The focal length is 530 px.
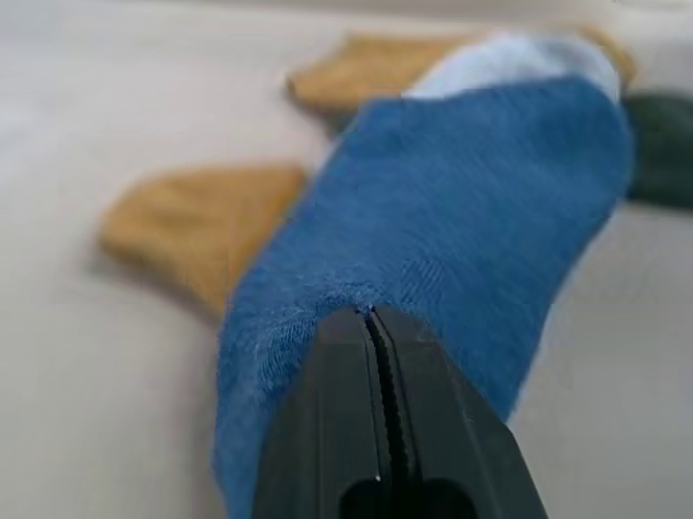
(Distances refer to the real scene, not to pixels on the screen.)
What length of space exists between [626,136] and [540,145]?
0.107 ft

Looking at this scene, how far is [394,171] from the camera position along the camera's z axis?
0.513ft

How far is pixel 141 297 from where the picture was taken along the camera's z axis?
0.163 meters

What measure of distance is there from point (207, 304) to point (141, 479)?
5.5 cm

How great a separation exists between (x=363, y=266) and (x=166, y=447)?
0.066 m

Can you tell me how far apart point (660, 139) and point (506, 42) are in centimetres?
7.4

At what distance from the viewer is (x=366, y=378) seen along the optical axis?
7.1 centimetres

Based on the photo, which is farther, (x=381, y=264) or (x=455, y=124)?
(x=455, y=124)

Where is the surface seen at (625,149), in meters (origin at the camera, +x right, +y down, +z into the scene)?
(0.089, -0.035, 0.175)

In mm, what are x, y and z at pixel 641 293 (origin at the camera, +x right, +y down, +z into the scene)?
(92, 11, 170)

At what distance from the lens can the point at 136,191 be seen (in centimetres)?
19.6

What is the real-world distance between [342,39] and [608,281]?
0.219 meters

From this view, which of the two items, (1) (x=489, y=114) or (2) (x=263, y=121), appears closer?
(1) (x=489, y=114)

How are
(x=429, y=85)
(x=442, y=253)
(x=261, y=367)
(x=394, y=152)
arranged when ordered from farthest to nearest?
1. (x=429, y=85)
2. (x=394, y=152)
3. (x=442, y=253)
4. (x=261, y=367)

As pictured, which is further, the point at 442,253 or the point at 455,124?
the point at 455,124

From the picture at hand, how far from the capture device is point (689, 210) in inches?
7.81

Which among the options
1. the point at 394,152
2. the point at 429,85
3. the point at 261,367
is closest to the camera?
the point at 261,367

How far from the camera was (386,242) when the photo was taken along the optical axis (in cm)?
12.9

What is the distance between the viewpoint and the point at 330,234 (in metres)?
0.135

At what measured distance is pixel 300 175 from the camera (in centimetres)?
20.6

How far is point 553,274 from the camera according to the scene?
0.467 feet

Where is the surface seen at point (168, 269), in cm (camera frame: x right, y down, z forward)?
(-5.7, 0.3, 16.6)
